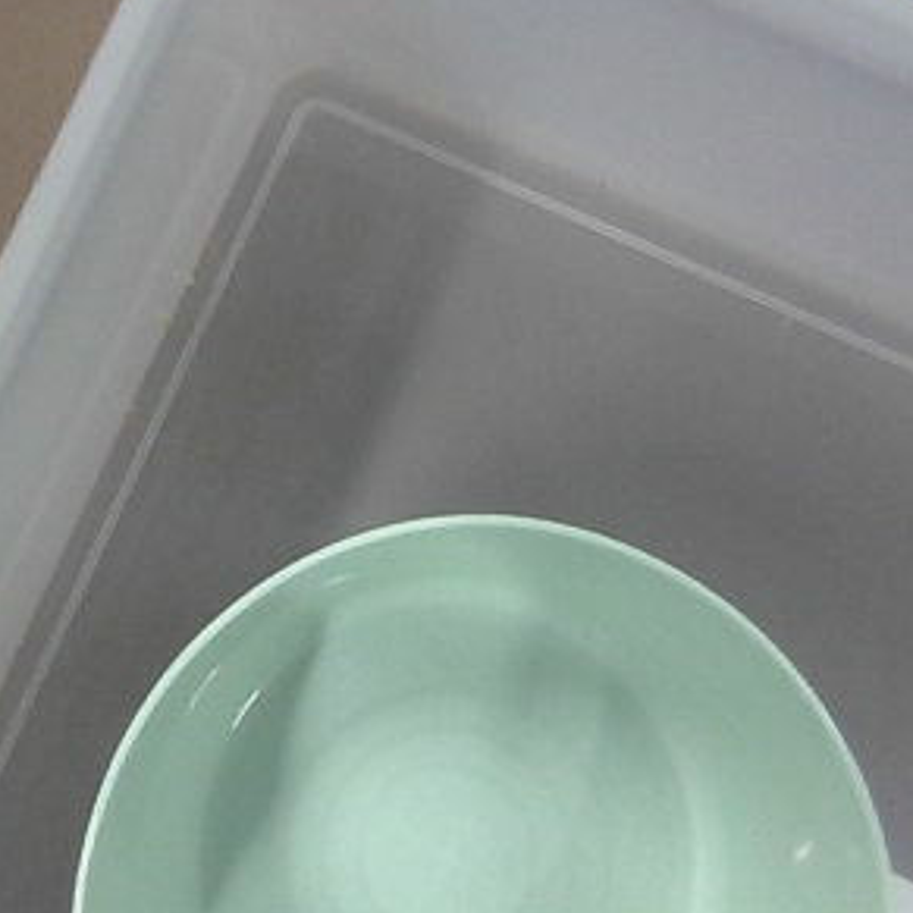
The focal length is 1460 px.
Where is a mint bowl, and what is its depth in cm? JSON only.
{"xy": [491, 779], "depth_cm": 25.6}
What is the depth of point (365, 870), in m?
0.254
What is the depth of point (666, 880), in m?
0.253
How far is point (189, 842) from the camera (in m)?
0.250
